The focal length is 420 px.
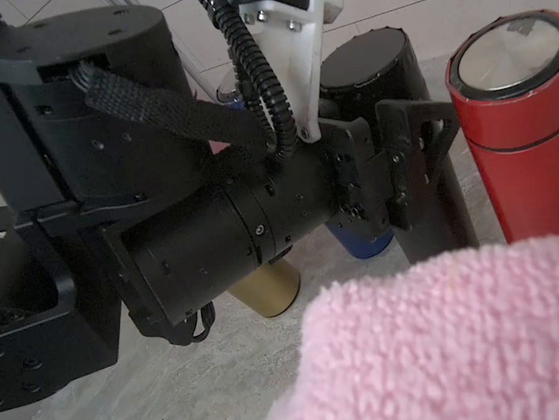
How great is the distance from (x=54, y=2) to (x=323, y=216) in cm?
80.0

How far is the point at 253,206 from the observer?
183mm

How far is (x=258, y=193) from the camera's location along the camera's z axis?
0.184 m

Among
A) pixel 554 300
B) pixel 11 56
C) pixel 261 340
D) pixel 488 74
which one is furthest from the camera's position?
pixel 261 340

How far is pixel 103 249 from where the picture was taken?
0.599 feet

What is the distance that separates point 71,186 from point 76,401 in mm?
609

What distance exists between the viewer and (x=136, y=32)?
0.464ft

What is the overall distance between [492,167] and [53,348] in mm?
213

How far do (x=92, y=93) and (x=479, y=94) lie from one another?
15.0cm

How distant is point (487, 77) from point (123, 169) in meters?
0.156

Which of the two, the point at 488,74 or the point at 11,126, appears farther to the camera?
the point at 488,74

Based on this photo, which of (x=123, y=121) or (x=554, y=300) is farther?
(x=123, y=121)

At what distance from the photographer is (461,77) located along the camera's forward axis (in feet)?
0.624

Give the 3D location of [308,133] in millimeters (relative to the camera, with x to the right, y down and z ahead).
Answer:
(14, -31, 187)

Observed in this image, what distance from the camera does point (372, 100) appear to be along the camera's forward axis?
0.225 metres

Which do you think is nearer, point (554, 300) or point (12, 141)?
point (554, 300)

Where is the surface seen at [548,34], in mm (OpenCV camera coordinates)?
(123, -76, 170)

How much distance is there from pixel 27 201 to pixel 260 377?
1.180 ft

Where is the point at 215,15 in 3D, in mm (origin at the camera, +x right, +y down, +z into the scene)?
(-22, -70, 175)

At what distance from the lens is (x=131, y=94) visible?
134mm

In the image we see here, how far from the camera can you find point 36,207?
0.573 ft

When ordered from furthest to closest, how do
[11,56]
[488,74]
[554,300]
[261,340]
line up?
[261,340] > [488,74] > [11,56] > [554,300]

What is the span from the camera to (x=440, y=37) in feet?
1.885
